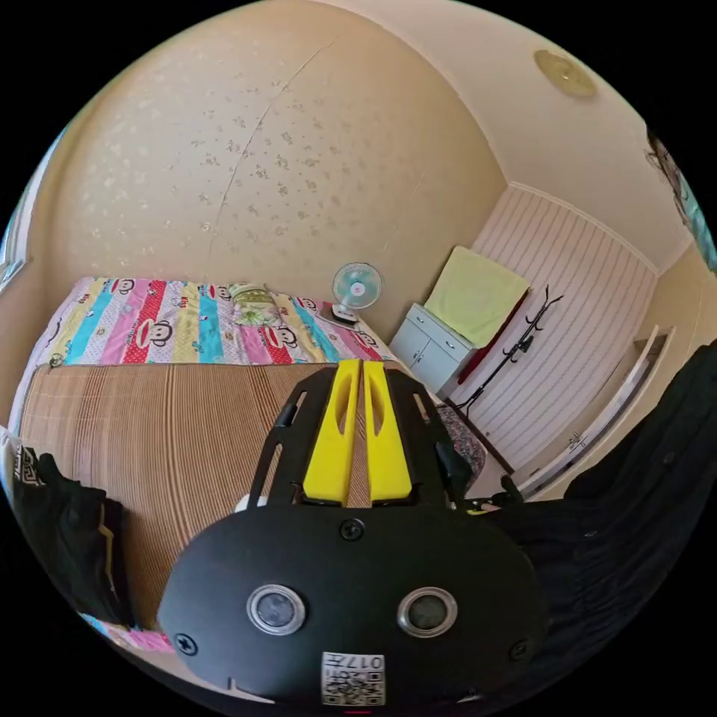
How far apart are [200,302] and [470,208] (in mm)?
3026

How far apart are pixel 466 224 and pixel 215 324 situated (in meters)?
2.951

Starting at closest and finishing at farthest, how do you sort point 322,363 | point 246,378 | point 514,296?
point 246,378
point 322,363
point 514,296

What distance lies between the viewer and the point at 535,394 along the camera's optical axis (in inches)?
85.46

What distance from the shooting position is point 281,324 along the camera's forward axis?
1305 millimetres

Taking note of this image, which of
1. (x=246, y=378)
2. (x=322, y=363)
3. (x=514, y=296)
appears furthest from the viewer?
(x=514, y=296)

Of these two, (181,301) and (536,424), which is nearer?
(181,301)

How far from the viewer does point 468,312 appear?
2.324 meters

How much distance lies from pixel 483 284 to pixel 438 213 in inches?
38.14

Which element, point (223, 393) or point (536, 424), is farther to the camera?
point (536, 424)

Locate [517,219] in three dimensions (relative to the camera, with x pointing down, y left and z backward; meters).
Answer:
(-2.065, -2.192, -2.050)

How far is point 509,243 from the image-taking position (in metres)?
2.212

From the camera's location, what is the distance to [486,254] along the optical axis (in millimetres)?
2462

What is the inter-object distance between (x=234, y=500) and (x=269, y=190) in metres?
1.702

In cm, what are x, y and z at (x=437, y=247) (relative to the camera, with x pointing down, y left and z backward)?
(-143.3, -90.0, -222.2)

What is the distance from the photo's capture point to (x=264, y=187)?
1.012 m

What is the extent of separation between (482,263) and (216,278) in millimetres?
2757

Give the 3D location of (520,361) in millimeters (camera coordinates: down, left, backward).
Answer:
(-65, -2044, -2292)

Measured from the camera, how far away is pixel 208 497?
438mm

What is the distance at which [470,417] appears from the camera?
2819mm

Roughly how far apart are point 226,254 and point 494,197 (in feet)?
10.970

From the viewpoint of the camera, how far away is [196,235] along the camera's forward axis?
97.9cm

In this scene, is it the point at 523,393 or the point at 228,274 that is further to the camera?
the point at 523,393
